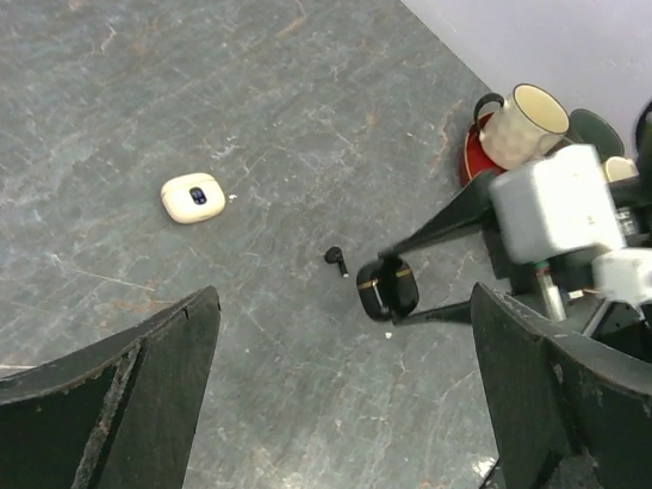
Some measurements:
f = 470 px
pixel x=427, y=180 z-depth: 0.576 metres
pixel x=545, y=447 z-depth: 0.093 metres
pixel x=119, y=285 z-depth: 0.385 metres
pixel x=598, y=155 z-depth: 0.584 metres
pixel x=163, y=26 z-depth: 0.551 metres
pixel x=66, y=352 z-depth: 0.348 metres
